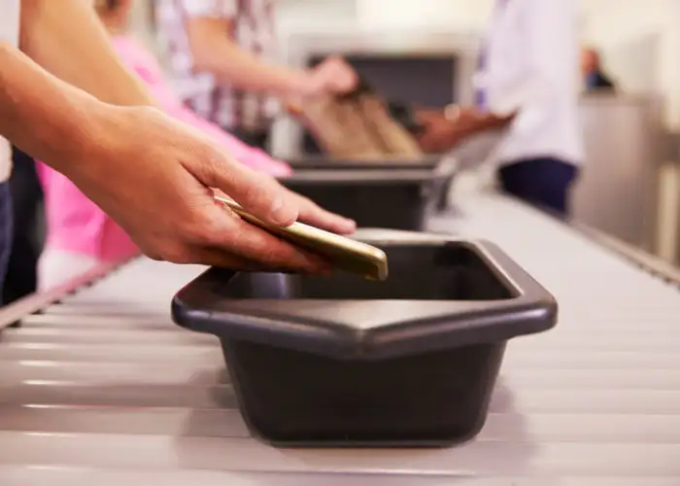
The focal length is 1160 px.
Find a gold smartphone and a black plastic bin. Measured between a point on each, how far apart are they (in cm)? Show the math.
Gold smartphone: pixel (323, 244), depth ≈ 80.4 cm
Black plastic bin: pixel (370, 344), depth ≈ 72.3 cm
Offset in the image plane ≈ 6.9 cm
Depth offset = 80.4 - 72.3 = 8.1 cm
Straight-line distance = √(offset in the image plane² + depth offset²) = √(6.9² + 8.1²) = 10.6 cm
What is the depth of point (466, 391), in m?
0.765
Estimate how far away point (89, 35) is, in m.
0.983
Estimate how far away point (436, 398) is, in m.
0.764
